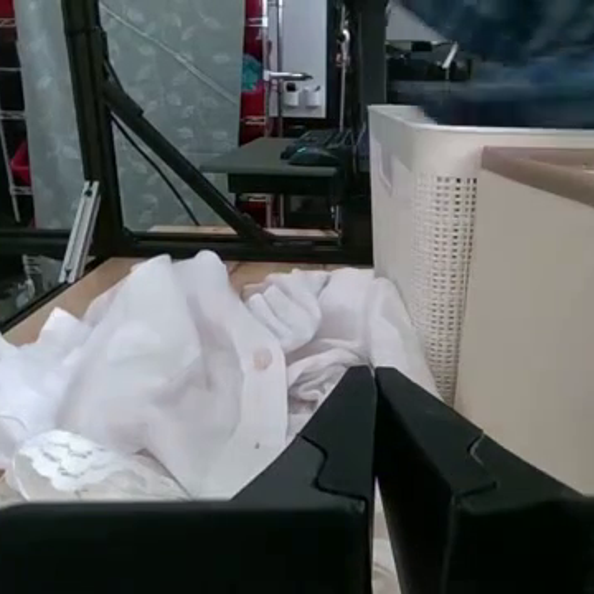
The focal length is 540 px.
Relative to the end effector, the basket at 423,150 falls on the right.
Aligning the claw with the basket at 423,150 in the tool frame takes 1.6 inches right and 1.2 inches up.
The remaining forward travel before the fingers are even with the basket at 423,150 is 7.3 inches.
